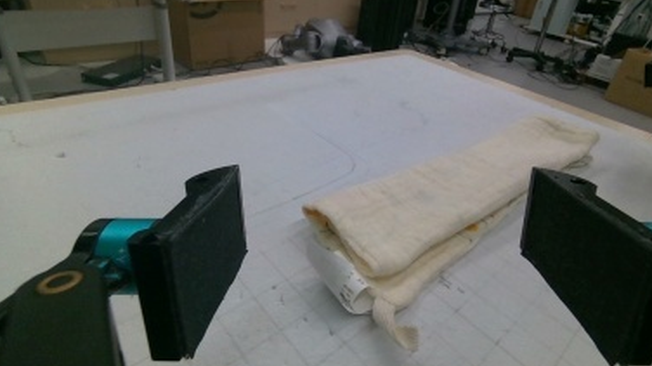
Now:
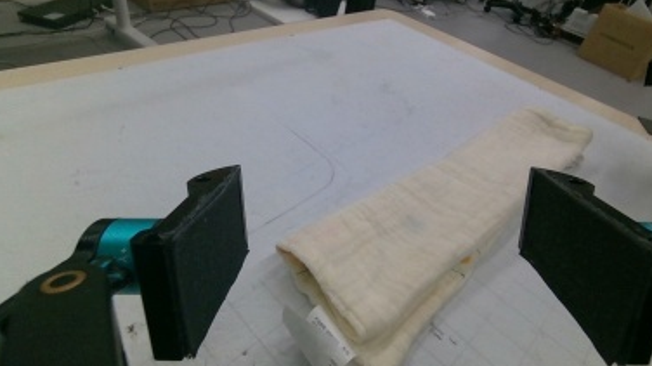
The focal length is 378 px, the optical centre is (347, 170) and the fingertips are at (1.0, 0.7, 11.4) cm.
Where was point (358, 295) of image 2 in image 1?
[374, 243]
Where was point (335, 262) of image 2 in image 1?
[353, 218]
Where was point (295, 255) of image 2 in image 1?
[318, 211]
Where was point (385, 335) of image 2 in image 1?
[397, 279]
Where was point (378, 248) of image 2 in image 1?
[393, 214]
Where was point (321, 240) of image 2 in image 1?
[342, 202]
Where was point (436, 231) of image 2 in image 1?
[444, 202]
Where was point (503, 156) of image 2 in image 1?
[511, 152]
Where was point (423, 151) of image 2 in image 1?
[437, 151]
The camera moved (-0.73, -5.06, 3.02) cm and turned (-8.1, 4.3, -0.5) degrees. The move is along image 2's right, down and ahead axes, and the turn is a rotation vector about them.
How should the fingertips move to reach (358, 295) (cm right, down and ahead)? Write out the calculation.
Match in image 1: (374, 243)
Lens distortion: small
With the camera's turn undone = (374, 243) rotated by (8.1, -4.3, 0.5) degrees = (345, 189)
Parallax in y = 189 - 295 = -106 px
Pixels from centre = 189 - 170 = 19 px
Depth = (focal length × move down - pixels from centre × move ahead) / parallax = (378 × (-5.06) - 19 × 3.02) / (-106) = (-1912.68 - 57.38) / (-106) = -1970.06 / (-106) = 18.6 cm
Right of the camera = (x - centre x) × depth / focal length = (358 - 347) × 18.6 / 378 = 0.5 cm
Down from the camera = (y - centre y) × depth / focal length = (295 - 170) × 18.6 / 378 = 6.2 cm
From the fingertips = (right, down, depth) - fingertips = (0.5, 6.2, 18.6) - (1.0, 0.7, 11.4) = (-0.5, 5.5, 7.2) cm
Between the fingers? no
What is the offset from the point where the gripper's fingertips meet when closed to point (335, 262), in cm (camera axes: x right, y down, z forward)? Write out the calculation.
Match in image 1: (353, 218)
Lens distortion: small
With the camera's turn undone = (353, 218) rotated by (8.1, -4.3, 0.5) degrees = (324, 164)
Parallax in y = 164 - 262 = -98 px
Pixels from centre = 164 - 170 = -6 px
Depth = (focal length × move down - pixels from centre × move ahead) / parallax = (378 × (-5.06) - (-6) × 3.02) / (-98) = (-1912.68 - (-18.12)) / (-98) = -1894.56 / (-98) = 19.3 cm
Right of the camera = (x - centre x) × depth / focal length = (335 - 347) × 19.3 / 378 = -0.6 cm
Down from the camera = (y - centre y) × depth / focal length = (262 - 170) × 19.3 / 378 = 4.7 cm
From the fingertips = (right, down, depth) - fingertips = (-0.6, 4.7, 19.3) - (1.0, 0.7, 11.4) = (-1.6, 4.0, 7.9) cm
Between the fingers? no
